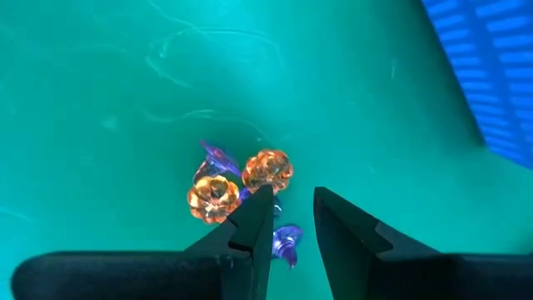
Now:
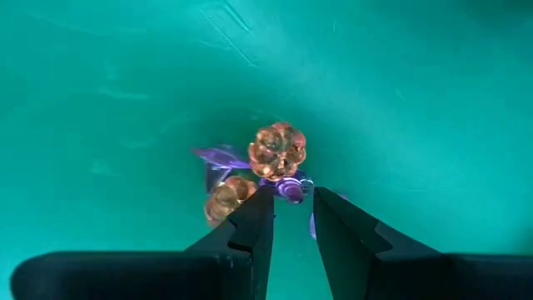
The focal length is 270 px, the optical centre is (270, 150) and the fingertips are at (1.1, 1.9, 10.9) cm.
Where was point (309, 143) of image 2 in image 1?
[295, 174]
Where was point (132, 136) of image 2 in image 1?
[155, 110]
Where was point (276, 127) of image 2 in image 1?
[275, 153]
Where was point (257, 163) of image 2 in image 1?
[249, 175]
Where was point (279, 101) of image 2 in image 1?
[281, 135]
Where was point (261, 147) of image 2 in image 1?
[257, 163]
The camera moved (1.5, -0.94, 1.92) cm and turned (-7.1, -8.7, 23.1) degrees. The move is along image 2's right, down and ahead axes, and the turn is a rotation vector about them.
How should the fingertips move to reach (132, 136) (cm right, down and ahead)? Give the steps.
Match in image 1: (155, 110)
Lens distortion: small
Corrected for the turn = (155, 110) rotated by (7.1, 8.7, -23.1) degrees = (186, 118)
Shift in x = 186 - 132 = 54 px
Pixels from centre = 186 - 270 = -84 px
Depth = (focal length * move right - pixels from centre * move ahead) / shift = (270 * 1.5 - (-84) * 1.92) / 54 = (405 - (-161.28)) / 54 = 566.28 / 54 = 10.5 cm
Right of the camera = (x - centre x) * depth / focal length = (132 - 270) * 10.5 / 270 = -5.4 cm
Down from the camera = (y - centre y) * depth / focal length = (136 - 150) * 10.5 / 270 = -0.5 cm
From the fingertips = (right, down, depth) - fingertips = (-5.4, -0.5, 10.5) - (1.1, 1.9, 10.9) = (-6.5, -2.4, -0.4) cm
Between the fingers? no
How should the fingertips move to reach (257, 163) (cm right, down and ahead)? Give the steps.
Match in image 1: (249, 175)
Lens distortion: small
Corrected for the turn = (249, 175) rotated by (7.1, 8.7, -23.1) degrees = (294, 140)
Shift in x = 294 - 257 = 37 px
Pixels from centre = 294 - 270 = 24 px
Depth = (focal length * move right - pixels from centre * move ahead) / shift = (270 * 1.5 - 24 * 1.92) / 37 = (405 - 46.08) / 37 = 358.92 / 37 = 9.7 cm
Right of the camera = (x - centre x) * depth / focal length = (257 - 270) * 9.7 / 270 = -0.5 cm
Down from the camera = (y - centre y) * depth / focal length = (163 - 150) * 9.7 / 270 = 0.5 cm
From the fingertips = (right, down, depth) - fingertips = (-0.5, 0.5, 9.7) - (1.1, 1.9, 10.9) = (-1.6, -1.4, -1.2) cm
Between the fingers? maybe
